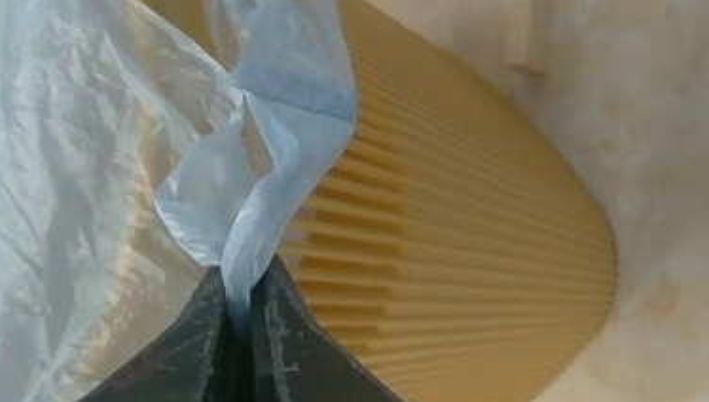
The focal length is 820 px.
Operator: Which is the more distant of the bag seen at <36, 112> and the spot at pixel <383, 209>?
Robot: The spot at pixel <383, 209>
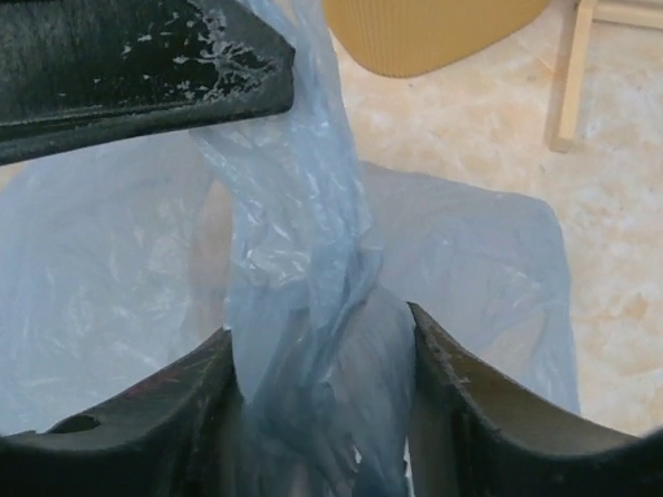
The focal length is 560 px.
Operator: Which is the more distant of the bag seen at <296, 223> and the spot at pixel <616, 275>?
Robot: The spot at pixel <616, 275>
